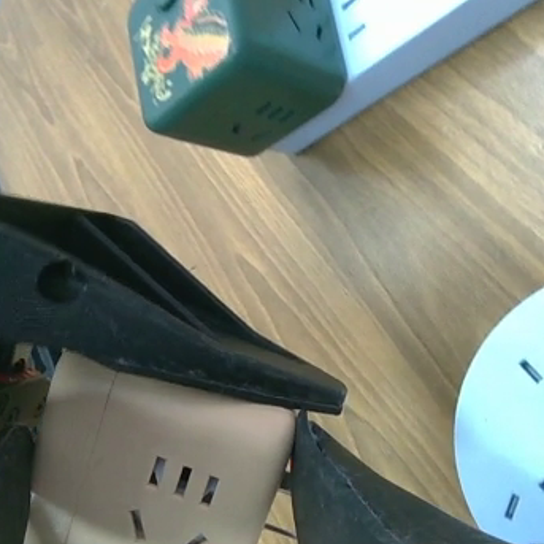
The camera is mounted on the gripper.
Q: So to get the cream cube socket at pixel <156, 479> to the white power strip, are we moving it closer to the camera or farther from the camera?
A: Farther.
Q: Without touching the camera, which way should the cream cube socket at pixel <156, 479> be moved sideways so that it's centred horizontally in the frame?
A: Right.
Q: I'm trying to figure out the layout here. Is the cream cube socket at pixel <156, 479> on the left or the right of the white power strip in the photo?
A: Left.
Q: which way does the dark green cube socket at pixel <237, 51> need to move to get to the white power strip? left or right?
A: Right.
Q: Up or down in the image: which way must the cream cube socket at pixel <156, 479> move to reach the white power strip?
A: Up.
Q: quick one: in the image, would the dark green cube socket at pixel <237, 51> go down or up to get to the cream cube socket at pixel <156, 479>?
A: Down.
